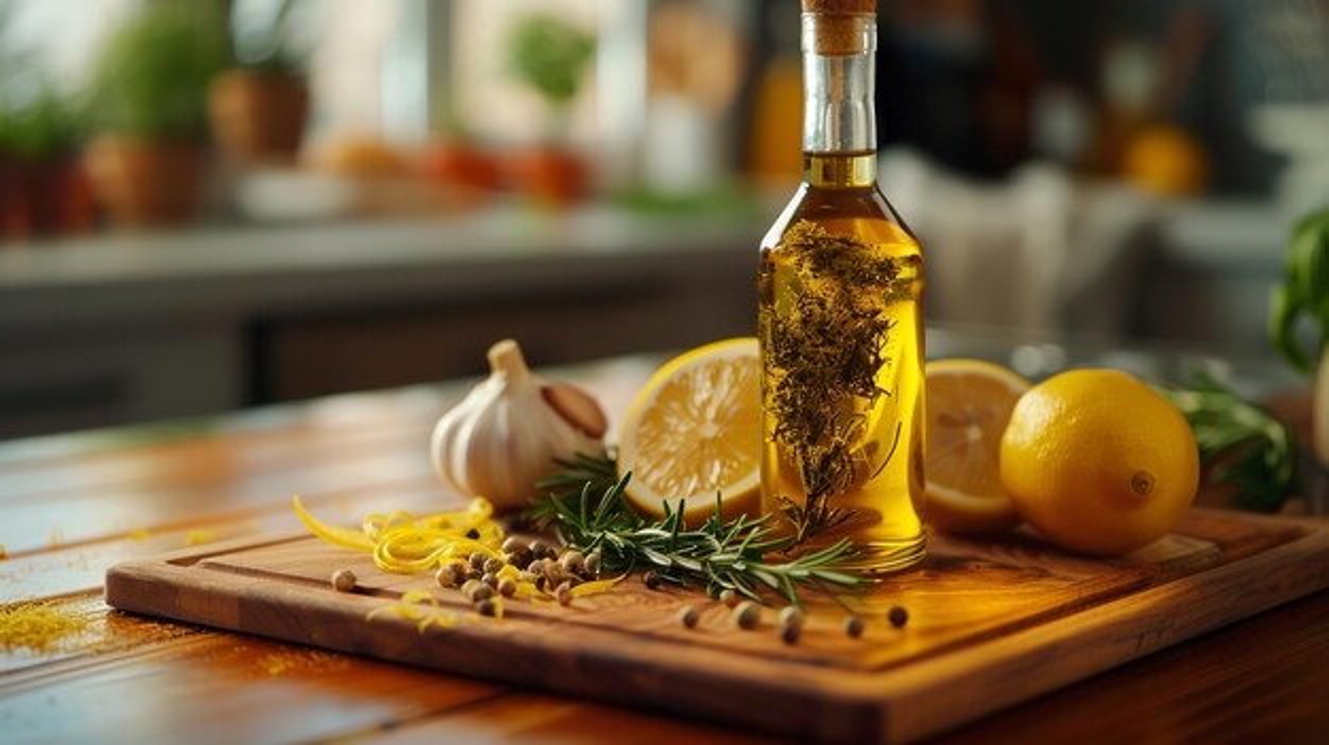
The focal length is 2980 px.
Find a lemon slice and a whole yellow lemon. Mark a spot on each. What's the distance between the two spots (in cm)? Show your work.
Lemon slice: at (697, 434), depth ≈ 115.8 cm
Whole yellow lemon: at (1098, 461), depth ≈ 110.2 cm
Gap in the image plane ≈ 14.8 cm
Depth gap = 115.8 − 110.2 = 5.6 cm
Total distance = √(gap in the image plane² + depth gap²) = √(14.8² + 5.6²) = 15.8 cm
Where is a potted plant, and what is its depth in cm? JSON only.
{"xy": [559, 88], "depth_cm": 301.2}
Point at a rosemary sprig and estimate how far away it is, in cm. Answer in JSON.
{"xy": [697, 550], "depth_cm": 107.4}
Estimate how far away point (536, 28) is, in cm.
299.0
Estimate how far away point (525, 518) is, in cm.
118.5
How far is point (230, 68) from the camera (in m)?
2.71
